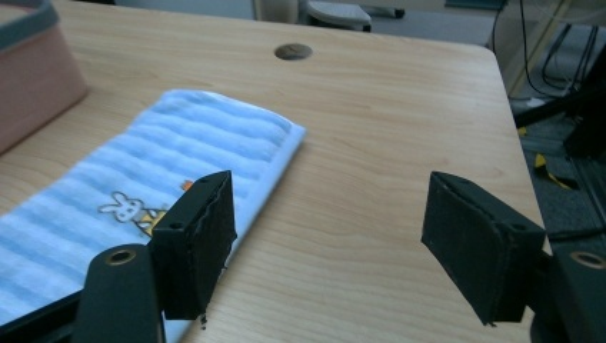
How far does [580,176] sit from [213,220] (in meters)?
1.37

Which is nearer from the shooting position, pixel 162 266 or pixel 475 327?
pixel 162 266

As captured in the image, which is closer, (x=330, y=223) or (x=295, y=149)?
(x=330, y=223)

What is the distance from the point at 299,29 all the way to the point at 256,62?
11.1 centimetres

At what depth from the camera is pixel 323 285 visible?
0.19m

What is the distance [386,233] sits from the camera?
0.21 m

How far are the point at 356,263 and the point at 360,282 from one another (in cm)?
1.2

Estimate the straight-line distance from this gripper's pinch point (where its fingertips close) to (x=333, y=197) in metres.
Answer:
0.12

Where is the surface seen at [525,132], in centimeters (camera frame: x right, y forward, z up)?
(86.9, 120.2, 15.2)

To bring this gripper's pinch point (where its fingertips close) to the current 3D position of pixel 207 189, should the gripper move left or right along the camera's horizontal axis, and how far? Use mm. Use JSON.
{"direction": "left", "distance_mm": 35}

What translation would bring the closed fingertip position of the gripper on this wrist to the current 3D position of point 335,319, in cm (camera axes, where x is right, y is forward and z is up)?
(0.9, 6.0, -7.6)

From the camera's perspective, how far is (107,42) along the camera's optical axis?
1.402 feet

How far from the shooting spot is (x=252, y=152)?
243 millimetres

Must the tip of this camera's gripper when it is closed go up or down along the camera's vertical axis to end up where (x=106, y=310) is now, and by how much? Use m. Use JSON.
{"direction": "down", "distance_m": 0.016}

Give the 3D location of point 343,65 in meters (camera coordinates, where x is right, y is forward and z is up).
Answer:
(0.050, 0.373, 0.128)

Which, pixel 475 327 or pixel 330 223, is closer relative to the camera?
pixel 475 327

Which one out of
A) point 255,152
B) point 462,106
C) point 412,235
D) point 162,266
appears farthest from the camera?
point 462,106

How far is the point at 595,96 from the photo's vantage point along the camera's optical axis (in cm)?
93.4

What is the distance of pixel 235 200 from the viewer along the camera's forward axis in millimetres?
213

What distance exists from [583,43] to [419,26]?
2.501 ft

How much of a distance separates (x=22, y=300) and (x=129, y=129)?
143 mm

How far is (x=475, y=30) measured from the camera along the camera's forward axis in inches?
69.23

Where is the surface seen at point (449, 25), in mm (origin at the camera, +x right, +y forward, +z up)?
(865, 1816, 860)

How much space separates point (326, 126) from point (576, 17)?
1.29m

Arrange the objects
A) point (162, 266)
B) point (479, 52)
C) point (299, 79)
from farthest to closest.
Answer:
1. point (479, 52)
2. point (299, 79)
3. point (162, 266)

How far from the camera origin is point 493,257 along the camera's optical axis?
67 mm

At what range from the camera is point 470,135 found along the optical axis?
0.923ft
